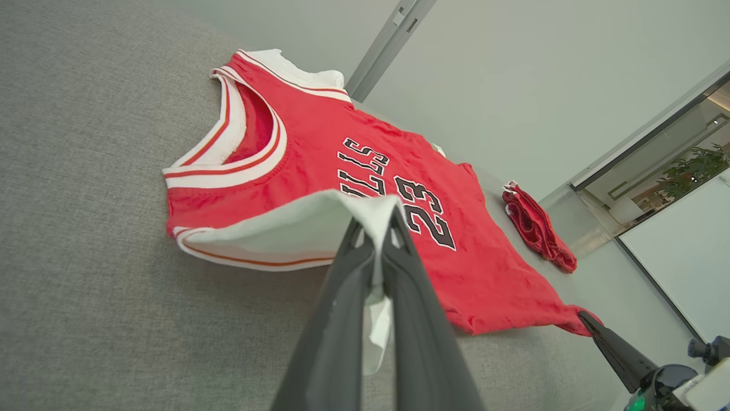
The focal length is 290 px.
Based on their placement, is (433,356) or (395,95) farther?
(395,95)

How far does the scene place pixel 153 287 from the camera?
15.6cm

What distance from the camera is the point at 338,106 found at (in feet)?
1.268

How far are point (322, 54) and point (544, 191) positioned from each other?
3.698ft

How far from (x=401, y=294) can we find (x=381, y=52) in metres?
0.778

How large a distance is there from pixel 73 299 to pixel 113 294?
0.052 feet

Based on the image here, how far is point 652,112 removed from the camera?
40.56 inches

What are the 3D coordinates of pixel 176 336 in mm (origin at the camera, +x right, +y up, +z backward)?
(-99, -69, -152)

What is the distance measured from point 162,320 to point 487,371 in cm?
27.6

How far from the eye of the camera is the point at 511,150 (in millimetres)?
1068

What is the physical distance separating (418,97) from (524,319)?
0.686 metres

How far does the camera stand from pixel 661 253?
2.918 metres

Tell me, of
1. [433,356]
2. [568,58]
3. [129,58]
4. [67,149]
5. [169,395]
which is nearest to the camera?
[433,356]

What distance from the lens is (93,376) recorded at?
0.126m

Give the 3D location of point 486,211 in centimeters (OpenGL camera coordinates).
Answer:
(19.6, -0.9, -46.8)

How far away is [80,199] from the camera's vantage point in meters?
0.156

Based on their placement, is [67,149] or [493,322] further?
[493,322]

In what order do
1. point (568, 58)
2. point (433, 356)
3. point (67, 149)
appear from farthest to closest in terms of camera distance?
point (568, 58)
point (67, 149)
point (433, 356)

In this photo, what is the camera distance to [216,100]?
0.266 meters

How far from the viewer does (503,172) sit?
3.784 feet

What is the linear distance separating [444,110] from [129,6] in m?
0.795

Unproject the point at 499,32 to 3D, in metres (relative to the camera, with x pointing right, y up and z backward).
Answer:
(0.359, 0.459, -0.744)

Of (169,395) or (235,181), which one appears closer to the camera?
(169,395)
